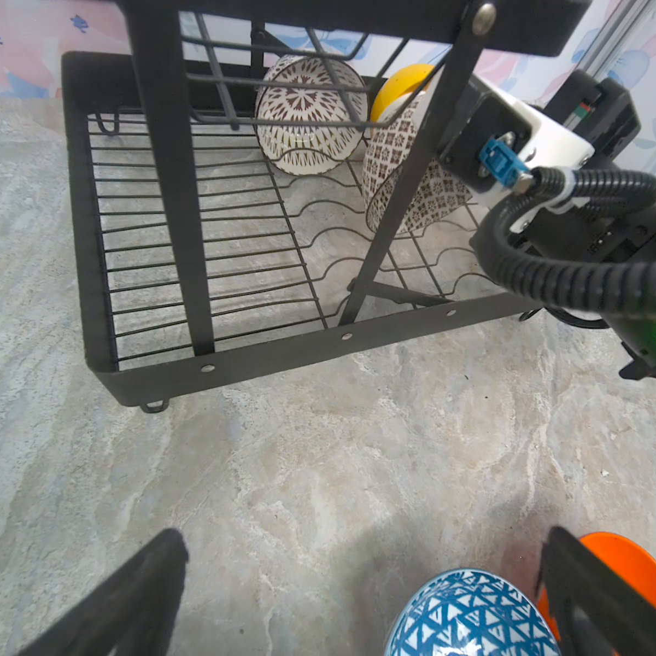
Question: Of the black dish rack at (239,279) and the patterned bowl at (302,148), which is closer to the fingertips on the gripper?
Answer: The black dish rack.

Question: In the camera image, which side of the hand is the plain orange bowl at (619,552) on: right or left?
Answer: Right.

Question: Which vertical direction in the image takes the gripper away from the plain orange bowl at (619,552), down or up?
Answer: Up.

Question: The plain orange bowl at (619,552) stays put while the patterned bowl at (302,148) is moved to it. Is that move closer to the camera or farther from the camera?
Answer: Closer.

